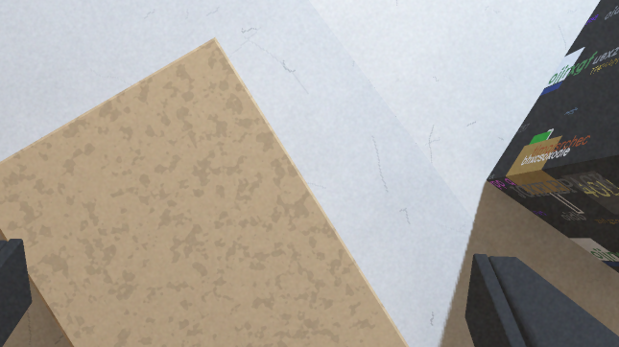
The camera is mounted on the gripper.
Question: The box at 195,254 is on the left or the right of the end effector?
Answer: left

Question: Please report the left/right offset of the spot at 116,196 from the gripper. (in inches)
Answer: 1.6 to the left

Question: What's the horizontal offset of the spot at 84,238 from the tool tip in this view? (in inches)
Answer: 1.8 to the left

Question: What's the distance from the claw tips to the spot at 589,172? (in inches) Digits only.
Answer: 3.6

